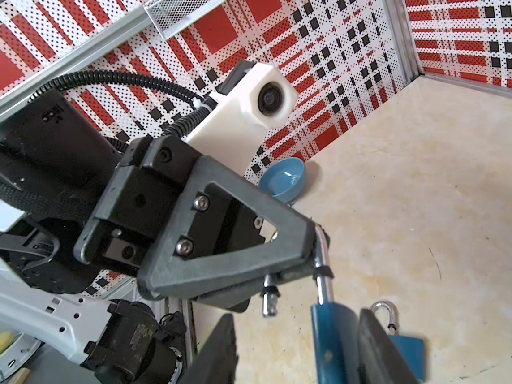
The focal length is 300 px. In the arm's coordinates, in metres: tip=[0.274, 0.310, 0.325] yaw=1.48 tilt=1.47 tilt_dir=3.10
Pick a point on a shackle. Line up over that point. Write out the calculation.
Shackle: at (324, 284)
Going straight down, the gripper lands: below the picture
Offset right in the picture ≈ 0.013 m
Offset up in the picture ≈ 0.015 m
Picture right, in the arm's axes = (cos(yaw), sin(yaw)) = (cos(1.48), sin(1.48)) = (0.091, 0.996)
Picture up, in the arm's axes = (-sin(yaw), cos(yaw)) = (-0.996, 0.091)
Move = offset right · picture right + offset up · picture up = 0.013 · (0.091, 0.996) + 0.015 · (-0.996, 0.091) = (-0.014, 0.014) m
Goal = tip + move = (0.274, 0.310) + (-0.014, 0.014) = (0.260, 0.324) m
Length of the move = √((-0.014)² + 0.014²) = 0.01980 m
Lined up already (within 0.02 m)? 0.01980 < 0.02, so yes
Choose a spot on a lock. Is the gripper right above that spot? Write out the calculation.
Lock: at (332, 362)
Going straight down, the gripper lands: below the picture
Offset right in the picture ≈ 0.013 m
Offset up in the picture ≈ -0.011 m, ignoring height (the point only appears above the landing spot because of the viewpoint)
Picture right, in the arm's axes = (cos(yaw), sin(yaw)) = (cos(1.48), sin(1.48)) = (0.091, 0.996)
Picture up, in the arm's axes = (-sin(yaw), cos(yaw)) = (-0.996, 0.091)
Move = offset right · picture right + offset up · picture up = 0.013 · (0.091, 0.996) + (-0.011) · (-0.996, 0.091) = (0.012, 0.012) m
Goal = tip + move = (0.274, 0.310) + (0.012, 0.012) = (0.286, 0.322) m
Length of the move = √(0.012² + 0.012²) = 0.017 m
Lined up (within 0.02 m)? 0.017 < 0.02, so yes
